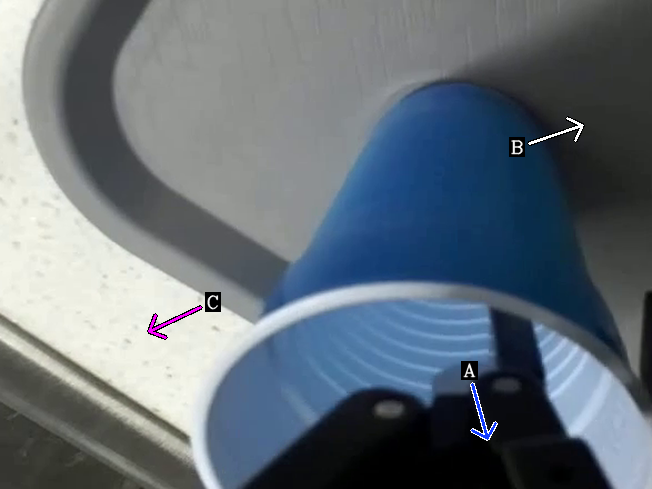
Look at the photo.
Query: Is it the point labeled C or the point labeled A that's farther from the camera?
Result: point labeled C
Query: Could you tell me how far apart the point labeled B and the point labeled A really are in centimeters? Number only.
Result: 14.2
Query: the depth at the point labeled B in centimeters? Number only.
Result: 22.7
